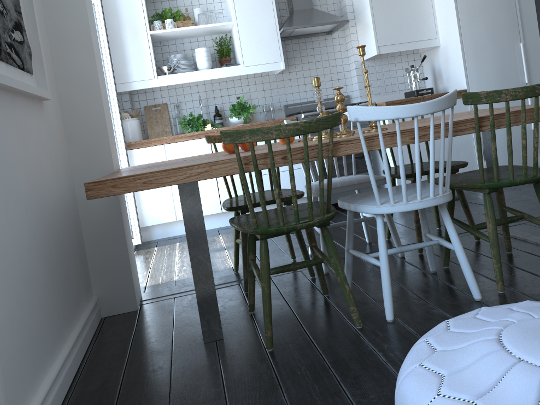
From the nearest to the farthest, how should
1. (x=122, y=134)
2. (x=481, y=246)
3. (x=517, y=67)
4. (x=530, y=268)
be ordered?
(x=530, y=268) → (x=481, y=246) → (x=122, y=134) → (x=517, y=67)

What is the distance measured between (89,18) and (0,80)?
1032 millimetres

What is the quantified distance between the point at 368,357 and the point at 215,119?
331 cm

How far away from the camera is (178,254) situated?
3575 millimetres

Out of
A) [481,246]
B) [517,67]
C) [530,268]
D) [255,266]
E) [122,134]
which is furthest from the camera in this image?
[517,67]

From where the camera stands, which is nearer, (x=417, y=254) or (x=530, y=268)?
(x=530, y=268)

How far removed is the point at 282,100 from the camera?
15.7ft

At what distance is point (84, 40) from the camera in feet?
7.57

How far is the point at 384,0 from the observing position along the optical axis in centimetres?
430

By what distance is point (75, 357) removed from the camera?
1.93m

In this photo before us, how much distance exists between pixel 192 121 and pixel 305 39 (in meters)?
1.50

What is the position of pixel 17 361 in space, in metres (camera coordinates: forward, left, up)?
(1.43, 0.72, -0.45)

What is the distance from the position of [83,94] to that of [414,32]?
3.25 m

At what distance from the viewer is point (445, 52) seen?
441cm

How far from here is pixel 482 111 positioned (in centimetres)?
263

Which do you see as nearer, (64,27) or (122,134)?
(64,27)

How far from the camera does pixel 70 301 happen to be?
204 cm

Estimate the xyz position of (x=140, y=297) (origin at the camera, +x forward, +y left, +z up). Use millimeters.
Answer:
(2663, 699, -506)

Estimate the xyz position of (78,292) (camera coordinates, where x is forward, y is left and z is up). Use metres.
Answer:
(2.19, 0.85, -0.39)

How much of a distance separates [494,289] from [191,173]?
4.39 feet

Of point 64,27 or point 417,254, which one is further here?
point 417,254

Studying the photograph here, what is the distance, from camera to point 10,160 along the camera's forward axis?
156 cm

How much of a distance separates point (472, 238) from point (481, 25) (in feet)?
7.64
